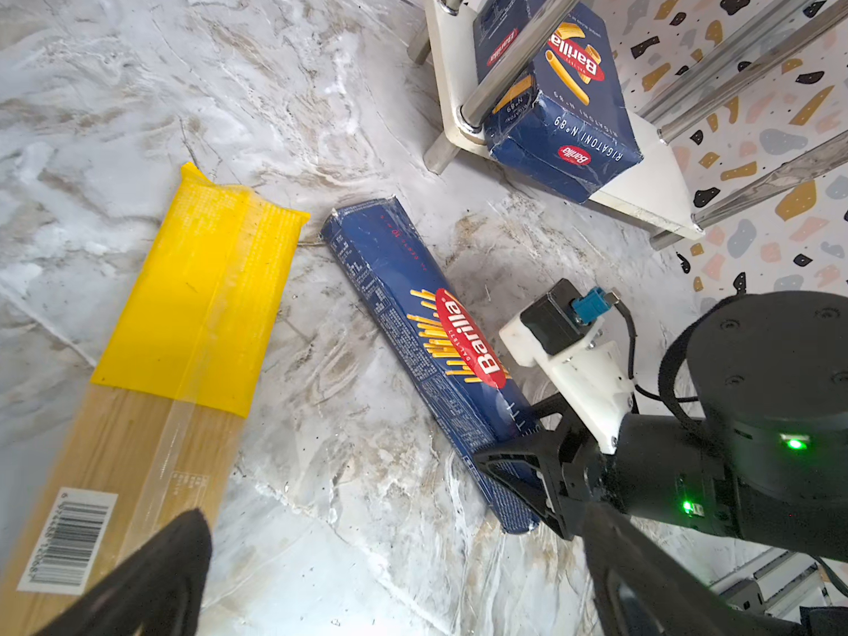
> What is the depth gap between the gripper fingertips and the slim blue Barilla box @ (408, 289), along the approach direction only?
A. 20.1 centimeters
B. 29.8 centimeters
A.
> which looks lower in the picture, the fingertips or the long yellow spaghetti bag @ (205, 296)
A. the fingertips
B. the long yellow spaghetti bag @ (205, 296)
A.
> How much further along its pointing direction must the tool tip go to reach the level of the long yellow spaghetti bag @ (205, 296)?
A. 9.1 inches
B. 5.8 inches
B.
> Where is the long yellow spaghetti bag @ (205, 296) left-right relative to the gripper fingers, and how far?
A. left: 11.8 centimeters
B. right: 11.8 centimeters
A.
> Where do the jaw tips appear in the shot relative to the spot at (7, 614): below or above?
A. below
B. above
B.
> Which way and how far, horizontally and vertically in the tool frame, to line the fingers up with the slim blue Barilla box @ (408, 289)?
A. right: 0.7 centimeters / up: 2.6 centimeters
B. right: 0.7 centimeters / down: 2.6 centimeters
B.
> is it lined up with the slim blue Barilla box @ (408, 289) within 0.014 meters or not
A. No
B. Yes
A.
